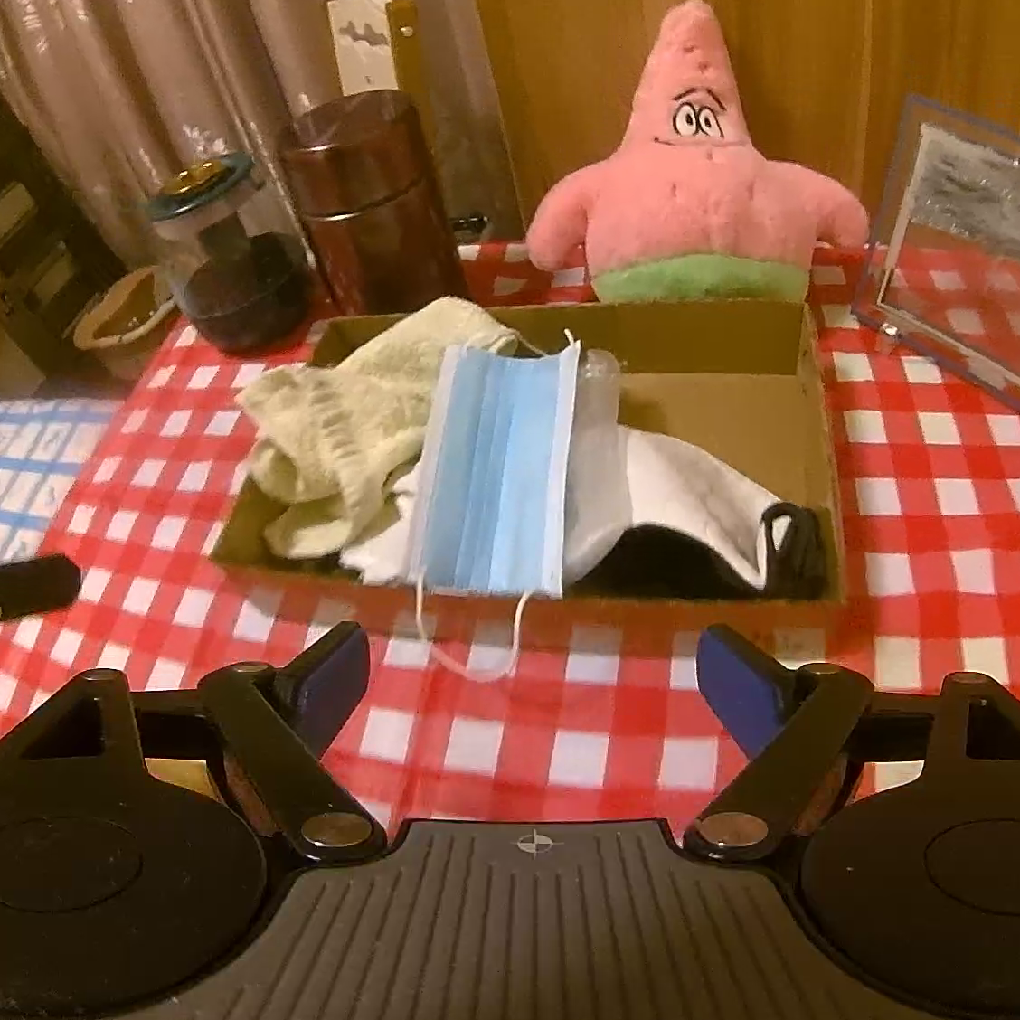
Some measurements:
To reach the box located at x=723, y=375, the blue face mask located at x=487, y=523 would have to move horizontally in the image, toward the right.
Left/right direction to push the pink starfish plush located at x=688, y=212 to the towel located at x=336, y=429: left.
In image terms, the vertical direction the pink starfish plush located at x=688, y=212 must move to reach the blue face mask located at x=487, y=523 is down.
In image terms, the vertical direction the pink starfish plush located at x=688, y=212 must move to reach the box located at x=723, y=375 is down.
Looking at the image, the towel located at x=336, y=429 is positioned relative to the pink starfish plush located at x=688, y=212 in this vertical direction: down.
